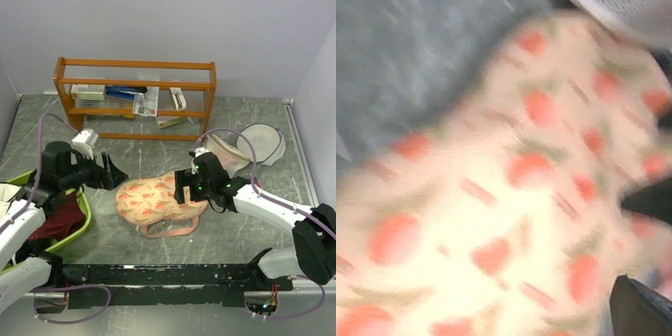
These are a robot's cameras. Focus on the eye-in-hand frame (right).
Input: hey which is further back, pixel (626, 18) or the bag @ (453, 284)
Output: Pixel (626, 18)
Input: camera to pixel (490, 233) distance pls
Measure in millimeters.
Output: 301 millimeters
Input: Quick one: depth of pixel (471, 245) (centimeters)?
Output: 29 centimeters
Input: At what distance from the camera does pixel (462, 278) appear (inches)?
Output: 11 inches
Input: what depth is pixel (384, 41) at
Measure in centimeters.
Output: 36 centimeters
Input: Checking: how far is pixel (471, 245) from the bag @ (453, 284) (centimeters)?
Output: 2 centimeters
